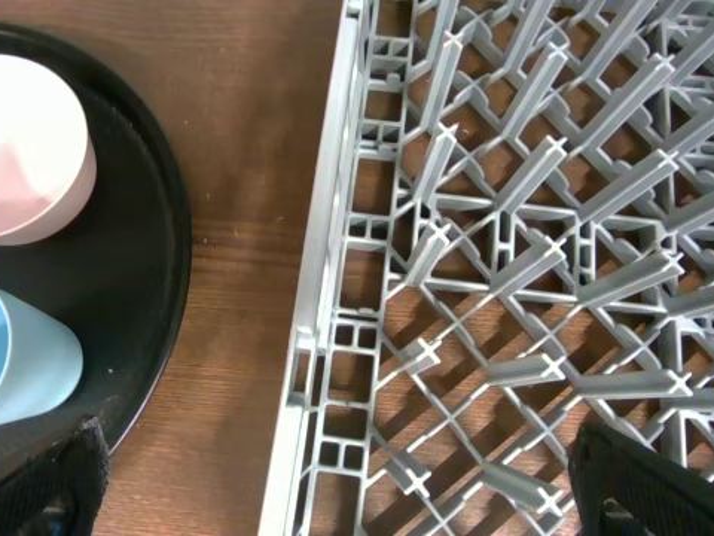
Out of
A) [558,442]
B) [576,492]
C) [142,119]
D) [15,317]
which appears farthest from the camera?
[142,119]

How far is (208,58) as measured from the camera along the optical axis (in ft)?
1.171

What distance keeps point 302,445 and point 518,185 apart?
0.591 ft

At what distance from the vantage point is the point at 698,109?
1.082 ft

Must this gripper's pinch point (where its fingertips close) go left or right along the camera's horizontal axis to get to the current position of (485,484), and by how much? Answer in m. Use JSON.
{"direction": "right", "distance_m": 0.073}

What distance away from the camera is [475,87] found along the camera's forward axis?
1.063 ft

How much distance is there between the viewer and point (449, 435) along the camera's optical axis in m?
0.289

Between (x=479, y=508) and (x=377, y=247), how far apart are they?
0.537 feet

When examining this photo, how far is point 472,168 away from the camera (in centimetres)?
31.2

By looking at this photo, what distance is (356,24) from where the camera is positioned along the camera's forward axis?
0.243m

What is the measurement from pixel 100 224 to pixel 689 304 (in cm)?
36.4

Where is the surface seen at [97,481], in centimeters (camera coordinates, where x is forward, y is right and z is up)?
(9.0, -5.0, -4.1)

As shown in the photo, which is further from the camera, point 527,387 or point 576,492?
point 527,387

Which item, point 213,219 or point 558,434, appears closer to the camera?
point 558,434

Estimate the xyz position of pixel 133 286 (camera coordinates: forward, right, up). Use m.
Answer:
(0.304, -0.144, -0.012)

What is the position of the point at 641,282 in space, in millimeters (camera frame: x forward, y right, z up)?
(239, 137, -7)

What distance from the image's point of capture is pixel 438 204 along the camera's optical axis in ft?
1.047

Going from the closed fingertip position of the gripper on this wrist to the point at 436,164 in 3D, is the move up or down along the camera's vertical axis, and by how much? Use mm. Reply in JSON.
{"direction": "up", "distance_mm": 90}

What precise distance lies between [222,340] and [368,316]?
3.70 inches

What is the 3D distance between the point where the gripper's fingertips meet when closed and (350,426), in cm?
19.3

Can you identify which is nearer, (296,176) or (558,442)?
(558,442)

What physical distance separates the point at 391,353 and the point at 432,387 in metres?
0.032

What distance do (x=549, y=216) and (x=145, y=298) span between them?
0.264 metres

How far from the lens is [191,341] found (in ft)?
0.982

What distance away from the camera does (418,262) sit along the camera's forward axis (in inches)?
10.09

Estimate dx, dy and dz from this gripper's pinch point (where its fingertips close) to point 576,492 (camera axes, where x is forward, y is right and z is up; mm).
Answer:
(1, 48, -9)

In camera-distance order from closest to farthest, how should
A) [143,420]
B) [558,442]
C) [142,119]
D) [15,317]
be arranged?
[15,317]
[558,442]
[143,420]
[142,119]
